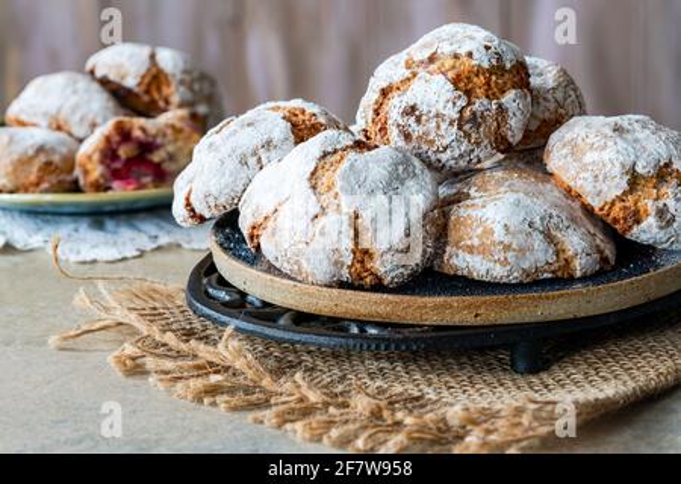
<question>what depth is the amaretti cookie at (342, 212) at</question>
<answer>Around 46.6 centimetres</answer>
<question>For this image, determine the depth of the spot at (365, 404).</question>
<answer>Around 44.5 centimetres</answer>
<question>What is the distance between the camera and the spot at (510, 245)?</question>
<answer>Around 46.6 centimetres</answer>
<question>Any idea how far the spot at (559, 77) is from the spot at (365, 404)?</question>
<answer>Around 13.4 centimetres</answer>
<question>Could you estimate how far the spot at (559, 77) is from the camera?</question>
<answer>Around 52.1 centimetres</answer>
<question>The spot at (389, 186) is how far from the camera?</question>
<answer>Around 46.9 centimetres</answer>
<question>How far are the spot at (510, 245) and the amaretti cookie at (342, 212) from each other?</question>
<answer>Around 4.7 centimetres</answer>
